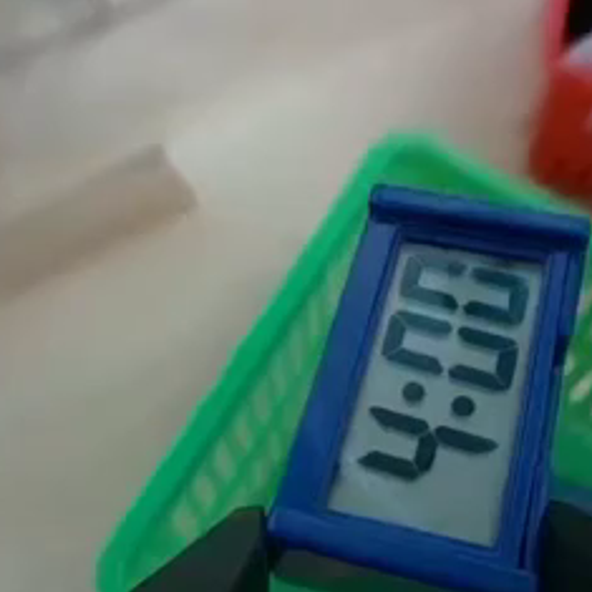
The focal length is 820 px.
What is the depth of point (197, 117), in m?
0.230
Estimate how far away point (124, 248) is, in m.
0.214
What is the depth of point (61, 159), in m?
0.221
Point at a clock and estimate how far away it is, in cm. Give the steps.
Location: (409, 510)
Edge pixels: (313, 387), (551, 425)
Apparent span = sqrt((551 - 313)^2 + (425 - 387)^2) = 241 px
Real span ≈ 3.3 cm
Distance from the camera = focal length * real span / apparent span = 820 * 3.3 / 241 = 11.2 cm
